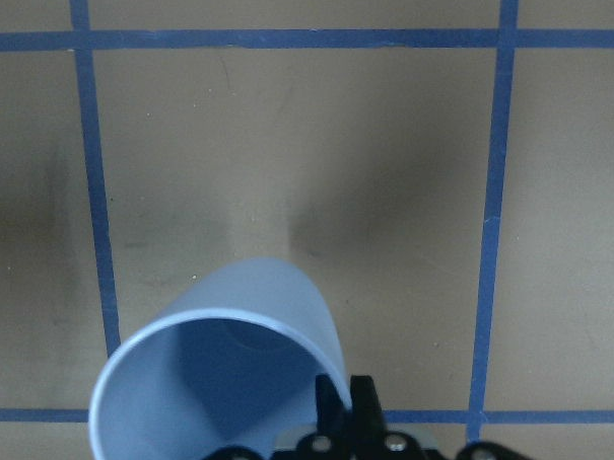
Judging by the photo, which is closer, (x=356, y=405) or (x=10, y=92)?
(x=356, y=405)

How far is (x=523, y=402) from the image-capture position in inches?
12.25

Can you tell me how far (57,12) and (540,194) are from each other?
0.294 m

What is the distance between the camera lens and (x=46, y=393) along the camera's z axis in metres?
0.315

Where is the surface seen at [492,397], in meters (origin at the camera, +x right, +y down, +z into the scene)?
(0.123, 0.111, 0.311)

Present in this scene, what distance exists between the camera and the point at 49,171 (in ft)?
0.921

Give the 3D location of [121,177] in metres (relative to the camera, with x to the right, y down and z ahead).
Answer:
(-0.110, -0.031, 0.281)

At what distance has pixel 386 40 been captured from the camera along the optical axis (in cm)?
26.1

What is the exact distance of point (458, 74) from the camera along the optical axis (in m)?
0.265

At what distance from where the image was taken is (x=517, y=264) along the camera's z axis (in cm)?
29.0

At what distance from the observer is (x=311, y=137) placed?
0.899ft

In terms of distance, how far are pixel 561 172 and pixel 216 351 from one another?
0.219m

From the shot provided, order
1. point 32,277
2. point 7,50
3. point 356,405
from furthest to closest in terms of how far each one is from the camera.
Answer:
point 32,277, point 7,50, point 356,405

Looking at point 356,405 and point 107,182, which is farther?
point 107,182

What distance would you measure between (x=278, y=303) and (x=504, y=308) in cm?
20.0

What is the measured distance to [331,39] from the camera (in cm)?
26.2

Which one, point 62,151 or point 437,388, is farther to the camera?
point 437,388

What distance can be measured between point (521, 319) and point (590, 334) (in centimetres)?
4.7

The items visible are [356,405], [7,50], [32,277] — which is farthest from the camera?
[32,277]

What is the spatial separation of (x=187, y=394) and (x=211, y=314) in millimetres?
76

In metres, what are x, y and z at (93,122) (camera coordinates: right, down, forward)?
(-0.123, -0.062, 0.274)

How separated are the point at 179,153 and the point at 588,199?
244 millimetres

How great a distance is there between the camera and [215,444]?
176 millimetres
